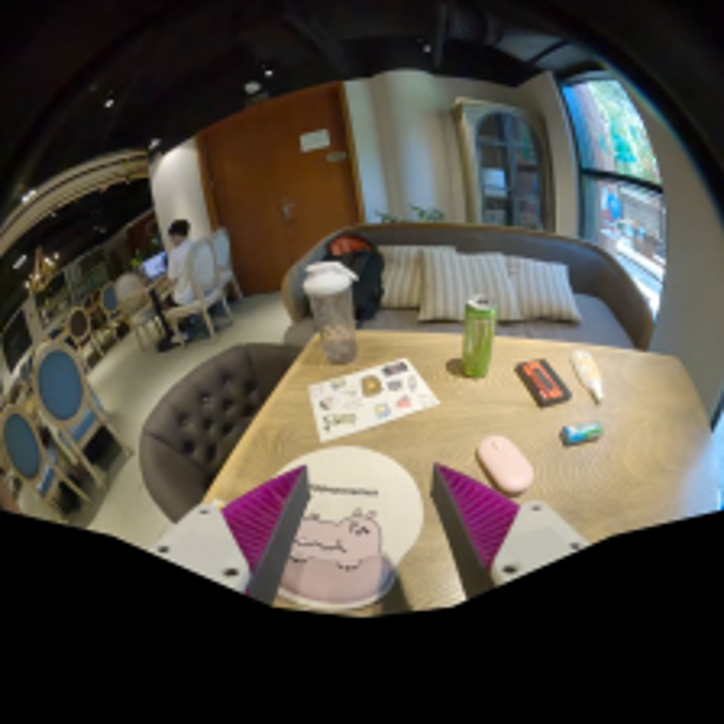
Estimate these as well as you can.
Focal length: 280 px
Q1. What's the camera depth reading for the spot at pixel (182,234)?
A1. 78.0 in.

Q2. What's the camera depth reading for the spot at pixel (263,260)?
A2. 128.1 in.

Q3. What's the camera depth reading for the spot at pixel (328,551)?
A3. 11.5 in.

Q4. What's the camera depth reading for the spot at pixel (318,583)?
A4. 10.0 in.

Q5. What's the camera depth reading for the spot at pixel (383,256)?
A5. 59.0 in.

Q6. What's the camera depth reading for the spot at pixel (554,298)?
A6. 40.8 in.

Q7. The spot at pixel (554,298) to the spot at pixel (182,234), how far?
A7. 110.5 in.

